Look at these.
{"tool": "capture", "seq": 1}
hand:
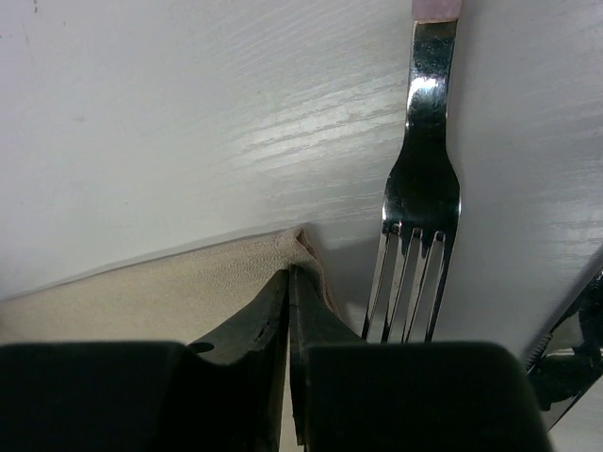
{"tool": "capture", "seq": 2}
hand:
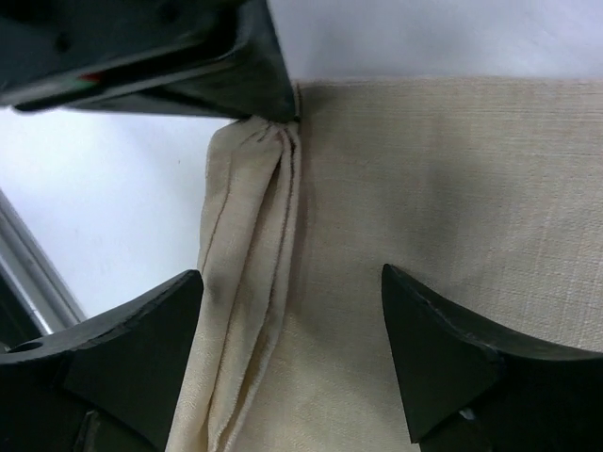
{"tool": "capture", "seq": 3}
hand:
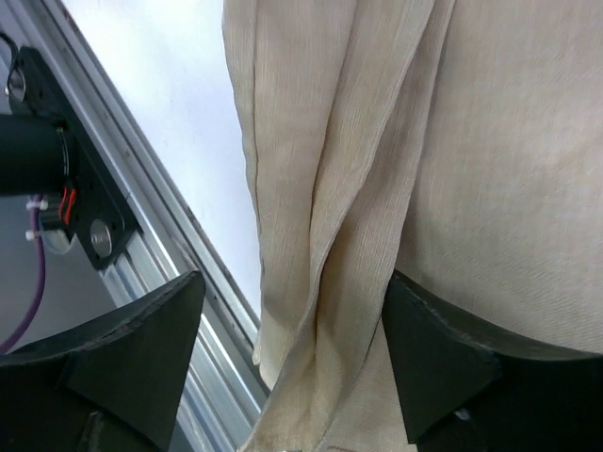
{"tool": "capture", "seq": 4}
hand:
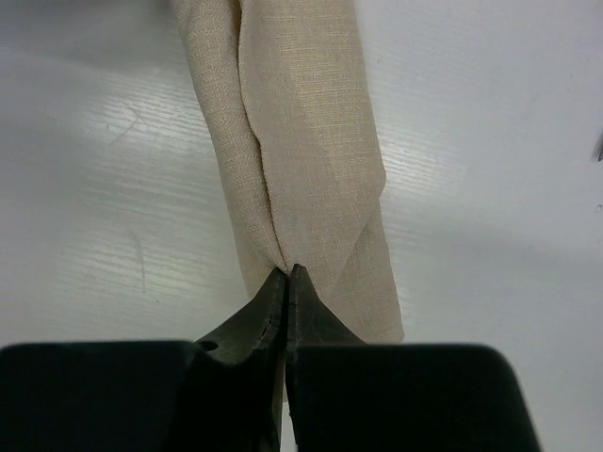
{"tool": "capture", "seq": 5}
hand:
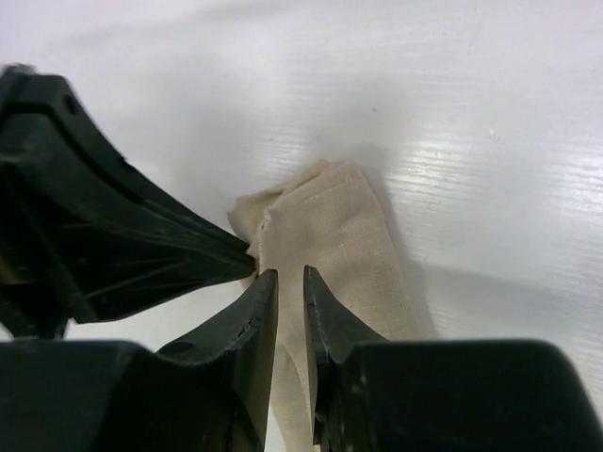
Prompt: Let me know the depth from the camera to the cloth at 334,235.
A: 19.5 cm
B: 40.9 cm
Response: A: 19.5 cm

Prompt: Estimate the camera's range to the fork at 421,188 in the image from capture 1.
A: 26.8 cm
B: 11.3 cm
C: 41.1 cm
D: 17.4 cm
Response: B: 11.3 cm

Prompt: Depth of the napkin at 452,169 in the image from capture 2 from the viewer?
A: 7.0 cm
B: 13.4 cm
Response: B: 13.4 cm

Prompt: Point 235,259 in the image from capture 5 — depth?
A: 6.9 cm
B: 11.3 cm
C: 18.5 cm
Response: C: 18.5 cm

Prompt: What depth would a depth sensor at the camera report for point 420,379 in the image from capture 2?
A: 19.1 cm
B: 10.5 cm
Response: B: 10.5 cm

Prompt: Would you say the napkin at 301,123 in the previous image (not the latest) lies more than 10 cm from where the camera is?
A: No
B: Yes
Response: B: Yes

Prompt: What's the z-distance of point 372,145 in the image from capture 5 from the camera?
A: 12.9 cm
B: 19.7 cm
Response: B: 19.7 cm

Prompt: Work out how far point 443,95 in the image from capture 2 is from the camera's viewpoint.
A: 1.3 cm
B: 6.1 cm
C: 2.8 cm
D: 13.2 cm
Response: D: 13.2 cm

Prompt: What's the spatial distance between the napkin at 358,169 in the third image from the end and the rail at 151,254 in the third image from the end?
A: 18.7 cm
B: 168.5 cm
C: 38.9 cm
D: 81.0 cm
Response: A: 18.7 cm

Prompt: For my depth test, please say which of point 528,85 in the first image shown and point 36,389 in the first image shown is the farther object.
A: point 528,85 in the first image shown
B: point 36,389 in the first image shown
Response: A: point 528,85 in the first image shown

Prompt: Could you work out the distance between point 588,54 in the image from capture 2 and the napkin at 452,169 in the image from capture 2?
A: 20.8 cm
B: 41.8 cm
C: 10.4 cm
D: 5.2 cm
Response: D: 5.2 cm

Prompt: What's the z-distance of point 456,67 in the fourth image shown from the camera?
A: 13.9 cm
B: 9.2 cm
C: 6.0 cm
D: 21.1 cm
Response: D: 21.1 cm

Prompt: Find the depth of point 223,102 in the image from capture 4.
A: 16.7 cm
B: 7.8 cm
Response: A: 16.7 cm

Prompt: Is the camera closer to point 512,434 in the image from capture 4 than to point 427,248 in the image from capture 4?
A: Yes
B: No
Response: A: Yes

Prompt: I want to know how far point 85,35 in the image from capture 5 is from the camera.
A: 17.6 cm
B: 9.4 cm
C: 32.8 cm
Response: C: 32.8 cm

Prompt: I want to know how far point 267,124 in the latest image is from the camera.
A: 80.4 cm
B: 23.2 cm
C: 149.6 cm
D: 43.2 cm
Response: B: 23.2 cm

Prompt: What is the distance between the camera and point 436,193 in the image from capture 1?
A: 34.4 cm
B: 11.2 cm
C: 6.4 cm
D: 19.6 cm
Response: B: 11.2 cm

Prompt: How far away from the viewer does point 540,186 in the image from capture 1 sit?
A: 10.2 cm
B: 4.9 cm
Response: A: 10.2 cm

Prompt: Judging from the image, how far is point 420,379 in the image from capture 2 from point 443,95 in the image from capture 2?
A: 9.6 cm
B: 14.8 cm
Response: A: 9.6 cm

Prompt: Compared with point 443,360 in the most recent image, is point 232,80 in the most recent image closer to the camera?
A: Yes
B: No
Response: B: No

